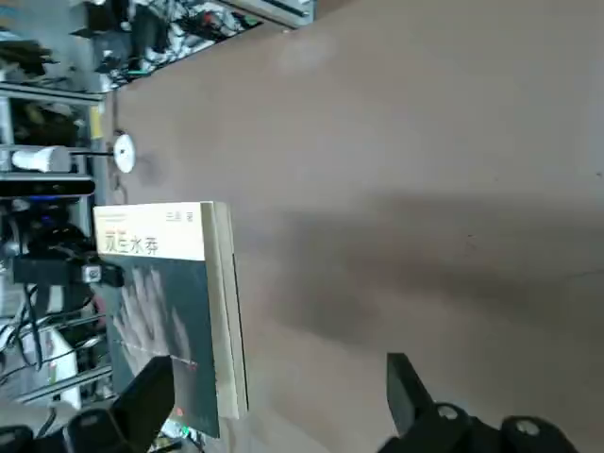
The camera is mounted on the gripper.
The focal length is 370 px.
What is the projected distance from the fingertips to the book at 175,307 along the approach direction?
7.7 in
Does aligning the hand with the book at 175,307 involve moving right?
Nope
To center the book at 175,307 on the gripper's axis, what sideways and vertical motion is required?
4.6 in to the left, then 1.8 in down
